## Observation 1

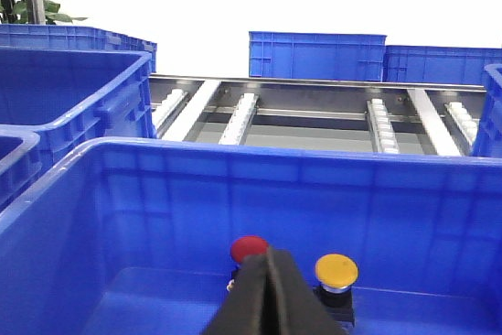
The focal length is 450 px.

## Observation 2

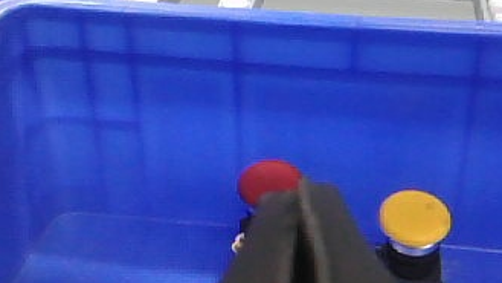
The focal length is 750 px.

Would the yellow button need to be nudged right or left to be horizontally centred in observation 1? left
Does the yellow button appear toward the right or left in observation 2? right
